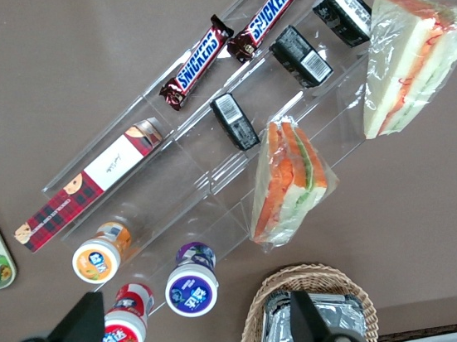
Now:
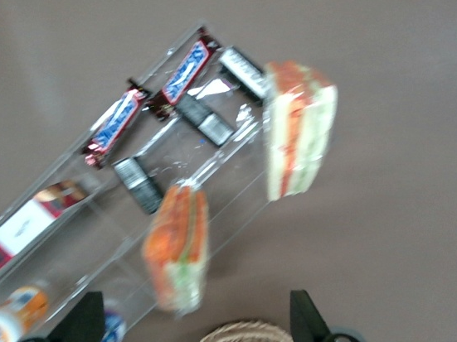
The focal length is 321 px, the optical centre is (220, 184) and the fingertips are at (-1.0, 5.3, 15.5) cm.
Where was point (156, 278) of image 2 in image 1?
[272, 205]
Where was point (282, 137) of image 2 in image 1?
[406, 67]
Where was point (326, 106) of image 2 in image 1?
out of view
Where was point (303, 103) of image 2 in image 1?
[442, 29]
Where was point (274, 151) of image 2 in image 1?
[391, 84]
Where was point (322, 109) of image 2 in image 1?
out of view
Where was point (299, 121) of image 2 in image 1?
[431, 50]
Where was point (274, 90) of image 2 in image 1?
[400, 19]
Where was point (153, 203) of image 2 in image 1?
[250, 139]
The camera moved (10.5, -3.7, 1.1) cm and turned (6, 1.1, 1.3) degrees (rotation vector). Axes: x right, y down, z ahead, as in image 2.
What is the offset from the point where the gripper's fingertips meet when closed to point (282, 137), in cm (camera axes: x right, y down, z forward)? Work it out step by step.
In image 1: (406, 67)
Lens distortion: small
Corrected for the turn = (406, 67) rotated by (-6, -1.1, -1.3) degrees = (390, 101)
Shift in x = 390 - 282 = 108 px
Pixels from centre = 390 - 220 = 170 px
Depth = (focal length * move right - pixels from centre * move ahead) / shift = (321 * 10.5 - 170 * 1.1) / 108 = (3370.5 - 187) / 108 = 3183.5 / 108 = 29.5 cm
Right of the camera = (x - centre x) * depth / focal length = (282 - 220) * 29.5 / 321 = 5.7 cm
Down from the camera = (y - centre y) * depth / focal length = (137 - 184) * 29.5 / 321 = -4.3 cm
Offset = (right, down, depth) - fingertips = (5.7, -4.3, 29.5) - (-1.0, 5.3, 15.5) = (6.7, -9.6, 14.0) cm
If I closed now, would that point be between the fingertips? no
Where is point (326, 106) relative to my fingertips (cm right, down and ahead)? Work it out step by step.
In image 1: out of view, so can't triangulate
Depth by eye: about 26.4 cm
Right of the camera = (x - centre x) * depth / focal length = (326 - 220) * 26.4 / 321 = 8.7 cm
Down from the camera = (y - centre y) * depth / focal length = (106 - 184) * 26.4 / 321 = -6.4 cm
Offset = (right, down, depth) - fingertips = (8.7, -6.4, 26.4) - (-1.0, 5.3, 15.5) = (9.7, -11.7, 10.9) cm
If I closed now, would that point be between the fingertips? no
